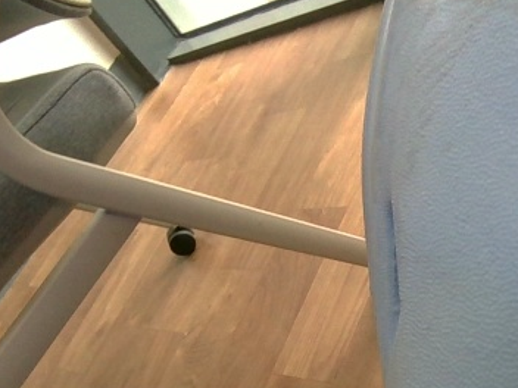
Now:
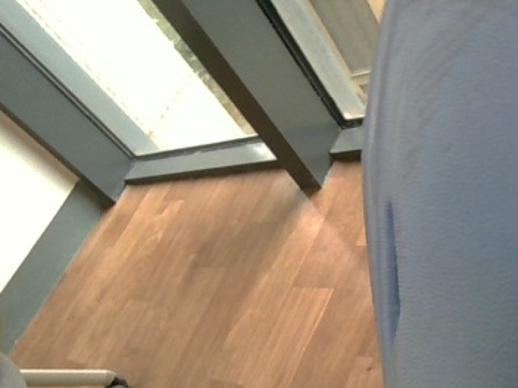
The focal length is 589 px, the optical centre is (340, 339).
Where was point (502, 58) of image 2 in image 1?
moved
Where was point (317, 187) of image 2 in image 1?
hidden
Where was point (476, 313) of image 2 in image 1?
moved
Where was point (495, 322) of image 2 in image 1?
moved
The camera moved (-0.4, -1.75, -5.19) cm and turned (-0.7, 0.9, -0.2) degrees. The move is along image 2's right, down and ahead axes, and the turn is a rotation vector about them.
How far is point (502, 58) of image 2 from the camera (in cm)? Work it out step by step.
Match in image 1: it moved, so can't triangulate
Depth by eye ≈ 7.4 cm
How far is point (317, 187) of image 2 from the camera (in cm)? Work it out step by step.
Match in image 1: hidden, so can't triangulate
Depth by eye ≈ 126.9 cm
